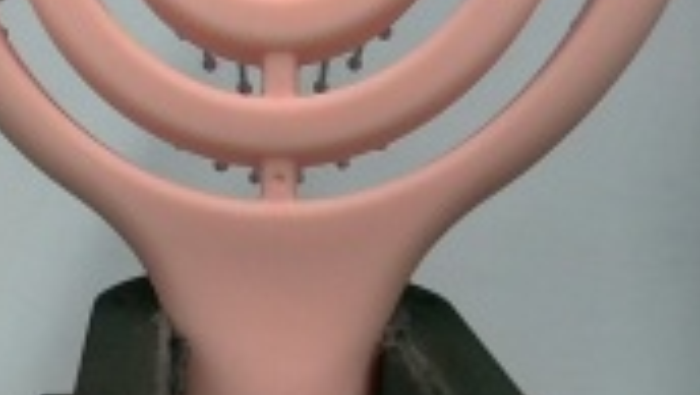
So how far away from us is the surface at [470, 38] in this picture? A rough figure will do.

4 in

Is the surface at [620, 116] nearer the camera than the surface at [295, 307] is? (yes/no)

No

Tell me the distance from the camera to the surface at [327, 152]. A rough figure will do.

4 in

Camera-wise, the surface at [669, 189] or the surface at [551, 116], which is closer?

The surface at [551, 116]

